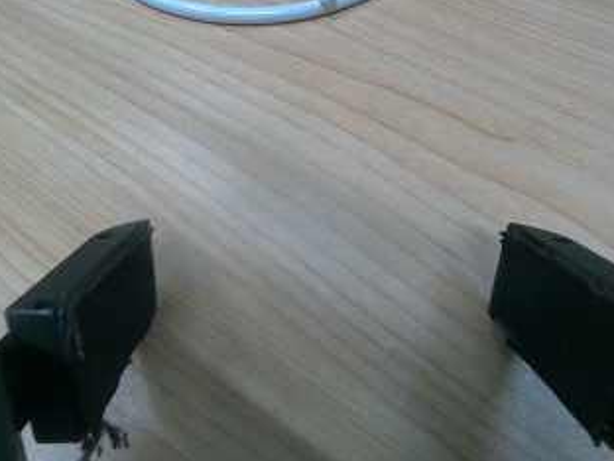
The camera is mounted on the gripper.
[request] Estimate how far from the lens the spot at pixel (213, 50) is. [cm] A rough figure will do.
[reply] ~14 centimeters
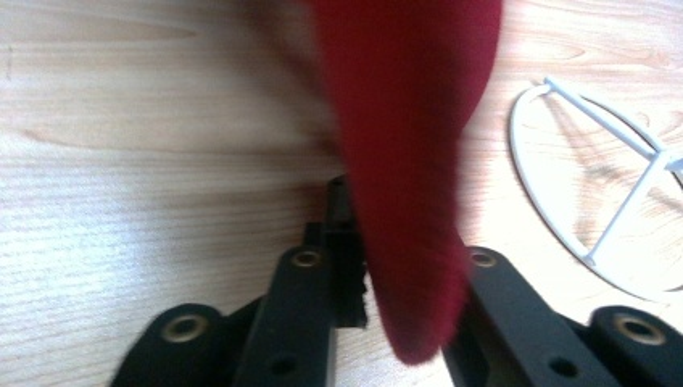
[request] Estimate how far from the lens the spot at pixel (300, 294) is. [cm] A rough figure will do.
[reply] ~6 centimeters
